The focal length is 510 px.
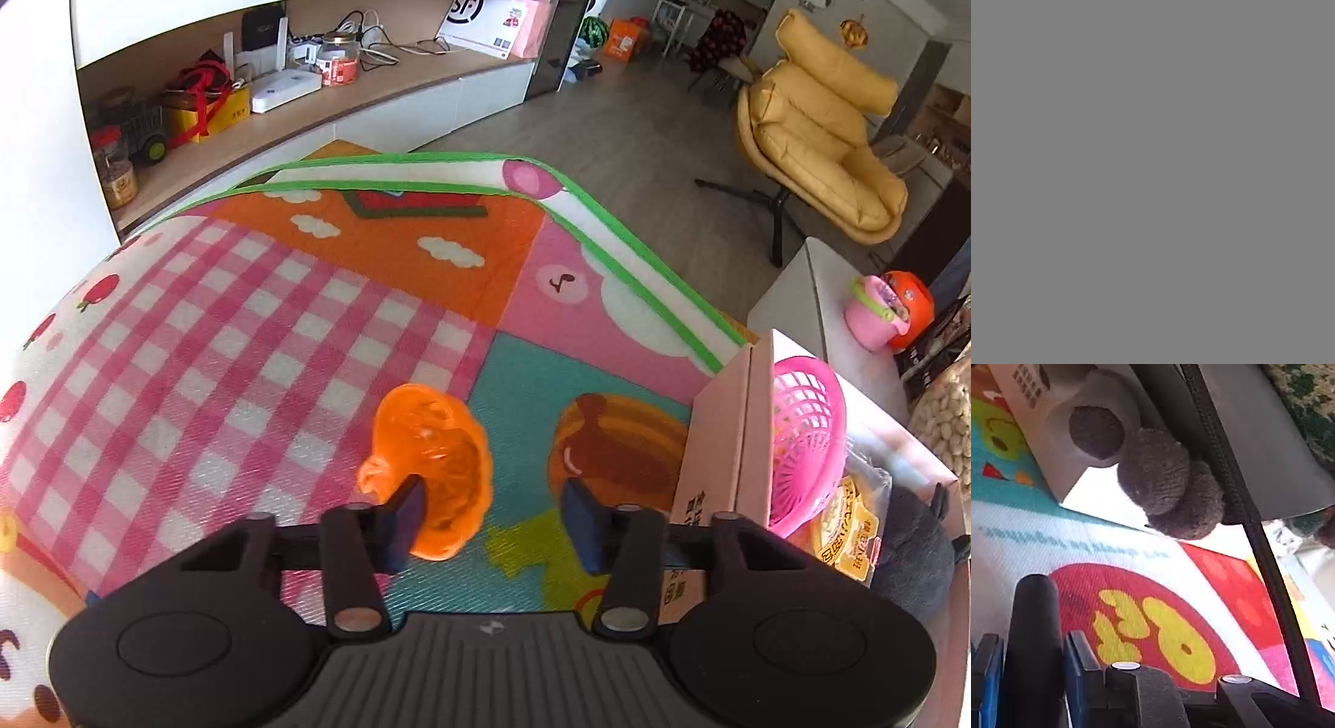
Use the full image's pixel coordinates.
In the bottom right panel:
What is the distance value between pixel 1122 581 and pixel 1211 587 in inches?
3.45

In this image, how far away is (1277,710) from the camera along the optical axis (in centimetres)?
9.1

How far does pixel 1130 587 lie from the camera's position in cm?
26.6

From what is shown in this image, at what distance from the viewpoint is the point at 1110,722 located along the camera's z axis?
0.099 meters

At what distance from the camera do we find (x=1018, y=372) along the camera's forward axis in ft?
1.088

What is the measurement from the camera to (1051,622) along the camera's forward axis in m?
0.152

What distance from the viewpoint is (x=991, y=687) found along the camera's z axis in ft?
0.345

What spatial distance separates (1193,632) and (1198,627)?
1.1cm

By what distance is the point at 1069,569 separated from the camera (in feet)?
0.787

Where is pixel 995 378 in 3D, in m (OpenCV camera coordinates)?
(-0.116, -0.128, 0.358)

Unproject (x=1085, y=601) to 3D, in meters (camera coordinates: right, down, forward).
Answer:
(-0.030, 0.025, 0.231)

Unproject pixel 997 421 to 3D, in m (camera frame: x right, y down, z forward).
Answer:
(-0.097, -0.079, 0.305)

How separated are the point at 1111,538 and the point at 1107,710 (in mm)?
200

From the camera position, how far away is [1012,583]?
20.4 cm

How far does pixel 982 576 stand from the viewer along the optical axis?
19.4 centimetres
